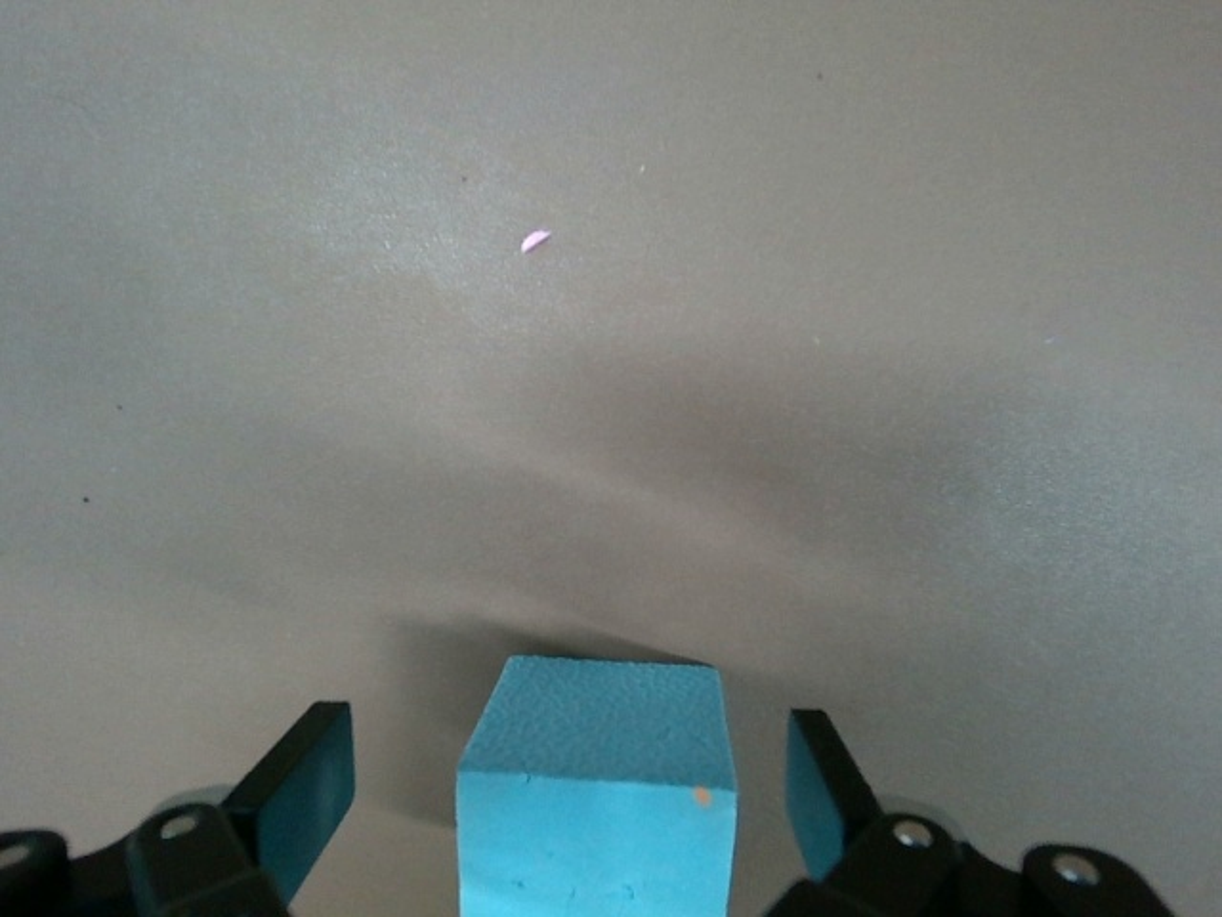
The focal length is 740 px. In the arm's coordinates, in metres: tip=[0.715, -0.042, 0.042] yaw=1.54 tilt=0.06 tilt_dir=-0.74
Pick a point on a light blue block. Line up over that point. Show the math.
Light blue block: at (596, 768)
Going straight down, the gripper lands at: (570, 746)
Offset right in the image ≈ 0.007 m
Offset up in the image ≈ -0.002 m
Image right, in the arm's axes = (cos(yaw), sin(yaw)) = (cos(1.54), sin(1.54)) = (0.031, 1.000)
Image up, in the arm's axes = (-sin(yaw), cos(yaw)) = (-1.000, 0.031)
Move = offset right × image right + offset up × image up = 0.007 × (0.031, 1.000) + (-0.002) × (-1.000, 0.031) = (0.002, 0.007) m
New position = tip + move = (0.715, -0.042) + (0.002, 0.007) = (0.717, -0.035) m
Distance to move = √(0.002² + 0.007²) = 0.007 m
Lined up to begin with (within 0.02 m)? 0.007 < 0.02, so yes
